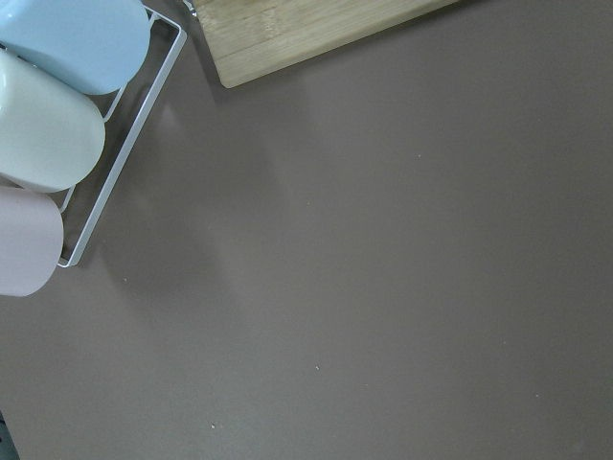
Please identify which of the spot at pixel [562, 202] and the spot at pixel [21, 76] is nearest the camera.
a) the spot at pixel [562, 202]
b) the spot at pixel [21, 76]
b
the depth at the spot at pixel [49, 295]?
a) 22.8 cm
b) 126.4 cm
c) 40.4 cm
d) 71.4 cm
c
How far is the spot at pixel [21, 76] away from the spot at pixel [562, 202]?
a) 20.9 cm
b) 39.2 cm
b
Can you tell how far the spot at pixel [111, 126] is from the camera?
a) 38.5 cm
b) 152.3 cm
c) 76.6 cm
a
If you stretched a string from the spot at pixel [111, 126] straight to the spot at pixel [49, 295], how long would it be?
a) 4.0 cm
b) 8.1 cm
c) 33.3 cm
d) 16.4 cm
d
